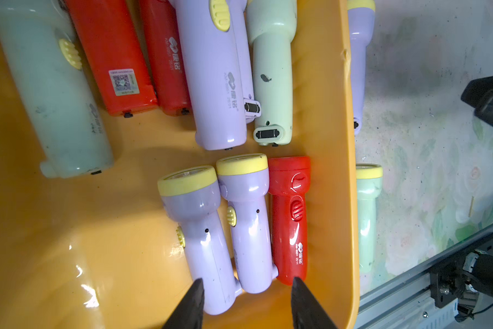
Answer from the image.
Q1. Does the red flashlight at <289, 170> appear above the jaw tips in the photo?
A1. yes

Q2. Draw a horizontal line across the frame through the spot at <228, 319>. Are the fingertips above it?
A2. yes

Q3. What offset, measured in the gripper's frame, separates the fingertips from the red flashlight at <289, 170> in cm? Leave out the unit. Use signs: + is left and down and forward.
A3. [-3.7, -1.8, +8.5]

